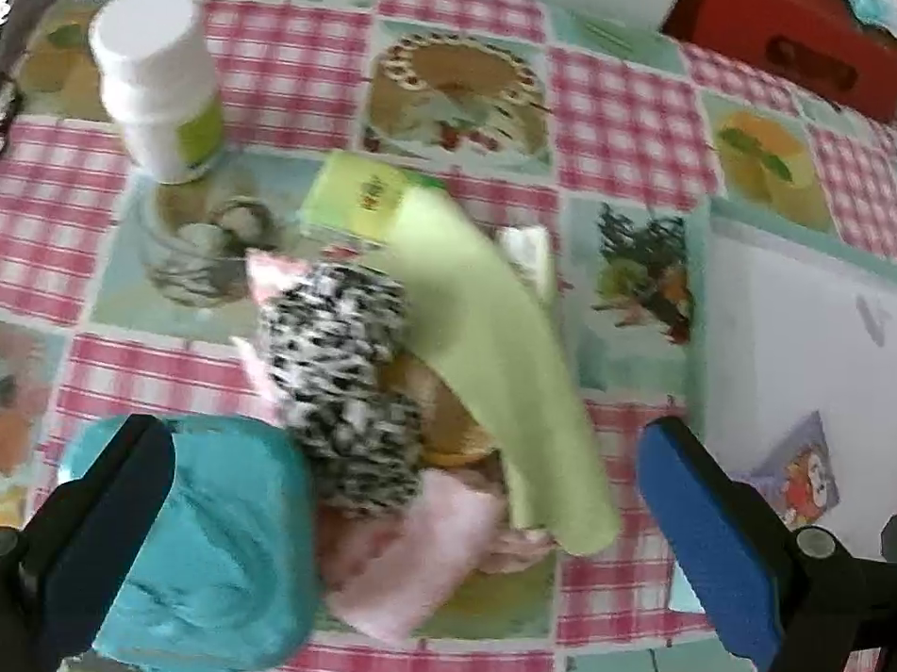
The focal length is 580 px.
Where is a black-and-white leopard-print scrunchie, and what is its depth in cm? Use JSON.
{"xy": [327, 336], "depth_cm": 19.4}
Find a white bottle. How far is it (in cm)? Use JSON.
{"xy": [159, 86], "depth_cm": 23.4}
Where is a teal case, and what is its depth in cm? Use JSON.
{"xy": [217, 596], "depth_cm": 14.1}
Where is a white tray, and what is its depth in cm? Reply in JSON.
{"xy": [805, 324], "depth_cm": 30.9}
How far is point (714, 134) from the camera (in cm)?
37.7
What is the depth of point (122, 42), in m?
0.216
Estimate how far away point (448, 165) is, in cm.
33.0
